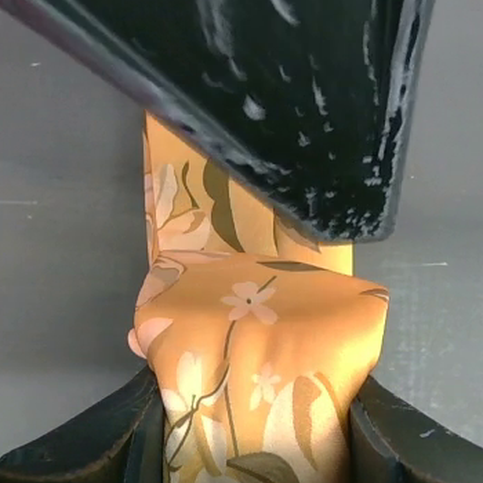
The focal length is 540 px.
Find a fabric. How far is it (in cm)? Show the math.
Pixel: (260, 334)
Opposite edges: (130, 345), (374, 363)
Apparent size = √((374 - 130)² + (363 - 345)²) = 245 px
Actual size ≈ 5.1 cm
Depth = focal length · actual size / apparent size = 540 · 5.1 / 245 = 11.2 cm
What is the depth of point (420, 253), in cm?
15.5
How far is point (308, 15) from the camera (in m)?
0.06
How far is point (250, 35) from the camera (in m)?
0.06
